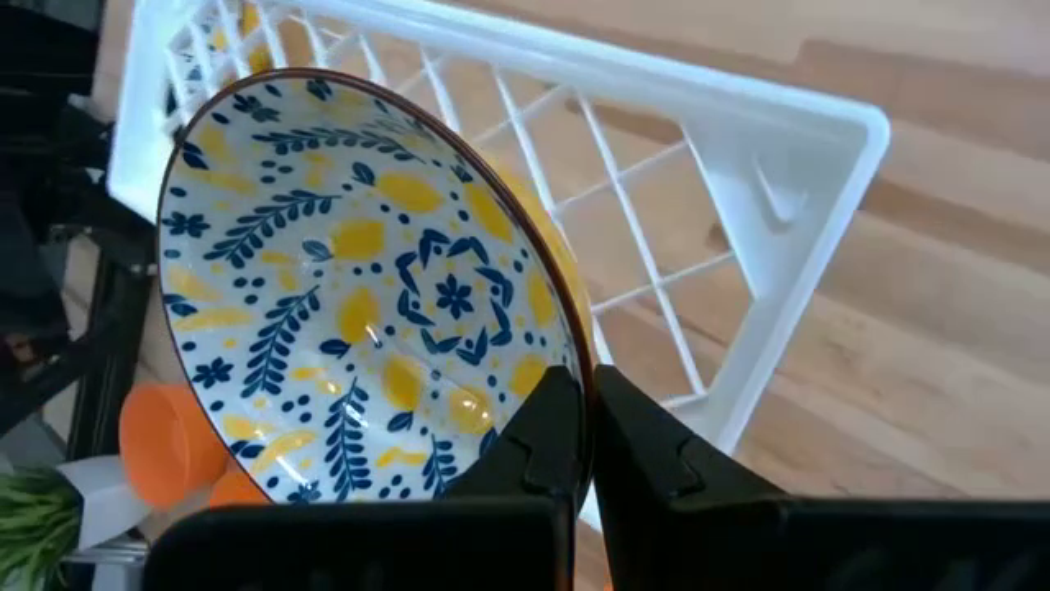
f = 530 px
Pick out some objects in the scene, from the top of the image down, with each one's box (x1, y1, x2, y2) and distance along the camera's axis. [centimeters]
1. white plastic dish rack: [108, 0, 889, 453]; 14.3 cm
2. orange cup: [120, 384, 230, 511]; 51.9 cm
3. green potted plant: [0, 456, 149, 589]; 50.4 cm

